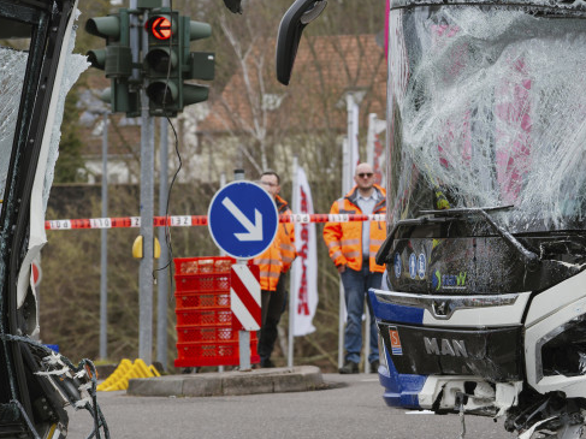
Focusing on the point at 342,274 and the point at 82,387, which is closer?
the point at 82,387

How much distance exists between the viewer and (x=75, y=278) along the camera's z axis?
3117 cm

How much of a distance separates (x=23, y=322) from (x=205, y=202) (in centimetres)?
2312

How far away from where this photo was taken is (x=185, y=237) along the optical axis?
29.1 meters

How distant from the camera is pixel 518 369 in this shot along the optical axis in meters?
7.91

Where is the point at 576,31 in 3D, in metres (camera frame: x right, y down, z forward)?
(1.48, -0.98, 7.99)

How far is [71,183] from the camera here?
124 feet

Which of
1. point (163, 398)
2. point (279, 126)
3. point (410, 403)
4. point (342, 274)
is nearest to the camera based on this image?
point (410, 403)

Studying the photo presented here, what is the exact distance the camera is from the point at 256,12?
37522mm

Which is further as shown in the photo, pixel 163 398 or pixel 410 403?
pixel 163 398

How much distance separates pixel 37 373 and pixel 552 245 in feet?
8.70

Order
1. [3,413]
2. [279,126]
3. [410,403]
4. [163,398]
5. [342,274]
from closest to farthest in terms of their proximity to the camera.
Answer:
1. [3,413]
2. [410,403]
3. [163,398]
4. [342,274]
5. [279,126]

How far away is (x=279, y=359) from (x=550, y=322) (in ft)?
59.9

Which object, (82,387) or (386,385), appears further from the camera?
(386,385)

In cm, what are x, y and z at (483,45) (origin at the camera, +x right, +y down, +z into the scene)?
(101, -93, 819)

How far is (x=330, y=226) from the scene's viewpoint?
16691mm

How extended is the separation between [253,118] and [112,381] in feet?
63.4

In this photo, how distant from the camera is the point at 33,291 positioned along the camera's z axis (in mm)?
7247

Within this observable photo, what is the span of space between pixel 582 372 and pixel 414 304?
3.62 ft

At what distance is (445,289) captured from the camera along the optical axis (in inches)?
326

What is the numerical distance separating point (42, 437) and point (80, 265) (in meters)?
24.0

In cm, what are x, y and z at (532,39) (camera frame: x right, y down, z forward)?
(126, -95, 807)

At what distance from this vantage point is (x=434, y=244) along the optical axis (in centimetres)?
833
